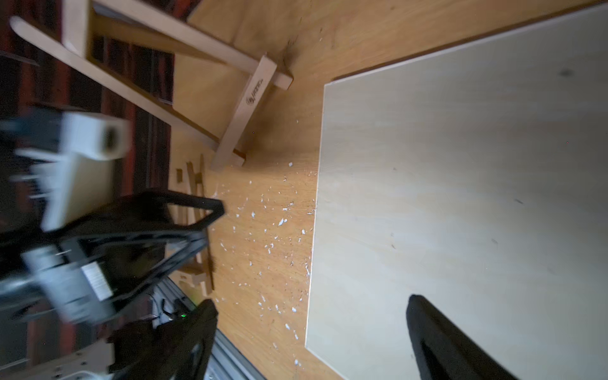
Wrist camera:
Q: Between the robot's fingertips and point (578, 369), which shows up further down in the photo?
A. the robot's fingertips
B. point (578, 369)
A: B
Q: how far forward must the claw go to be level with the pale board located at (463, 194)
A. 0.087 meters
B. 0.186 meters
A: A
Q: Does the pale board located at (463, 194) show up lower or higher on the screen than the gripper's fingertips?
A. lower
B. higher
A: B
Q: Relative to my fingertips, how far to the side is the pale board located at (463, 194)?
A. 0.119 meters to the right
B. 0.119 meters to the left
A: A
